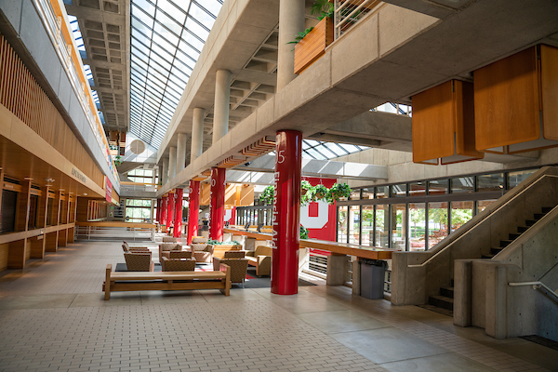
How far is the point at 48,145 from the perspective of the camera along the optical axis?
24.3 feet

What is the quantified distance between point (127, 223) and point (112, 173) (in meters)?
4.08

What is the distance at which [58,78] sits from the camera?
296 inches

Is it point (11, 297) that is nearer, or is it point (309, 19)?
point (11, 297)

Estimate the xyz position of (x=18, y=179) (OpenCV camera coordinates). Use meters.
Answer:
(-7.97, -0.18, 11.82)

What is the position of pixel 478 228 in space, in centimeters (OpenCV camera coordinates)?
(425, 90, 825)

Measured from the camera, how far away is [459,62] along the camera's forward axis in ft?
15.5

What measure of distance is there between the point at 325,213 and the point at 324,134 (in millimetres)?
10504

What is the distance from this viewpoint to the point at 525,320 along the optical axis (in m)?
5.78

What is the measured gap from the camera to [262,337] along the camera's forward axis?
5.24 m

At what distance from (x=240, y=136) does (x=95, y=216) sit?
100 feet

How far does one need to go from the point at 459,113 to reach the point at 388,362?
3726 millimetres

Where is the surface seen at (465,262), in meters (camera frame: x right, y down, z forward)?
(3.01, 1.24, 6.24)

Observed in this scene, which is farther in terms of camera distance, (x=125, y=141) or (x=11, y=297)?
(x=125, y=141)

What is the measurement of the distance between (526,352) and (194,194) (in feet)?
58.8

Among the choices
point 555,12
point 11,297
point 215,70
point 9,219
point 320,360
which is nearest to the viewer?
point 555,12

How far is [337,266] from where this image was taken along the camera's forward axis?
949cm

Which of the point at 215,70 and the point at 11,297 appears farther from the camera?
the point at 215,70

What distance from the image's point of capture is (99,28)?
17703 millimetres

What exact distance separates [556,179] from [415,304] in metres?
4.73

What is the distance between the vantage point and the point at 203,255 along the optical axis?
1300 centimetres

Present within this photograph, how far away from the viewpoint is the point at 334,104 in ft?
21.0

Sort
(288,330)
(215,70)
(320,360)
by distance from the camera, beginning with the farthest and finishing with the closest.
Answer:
1. (215,70)
2. (288,330)
3. (320,360)
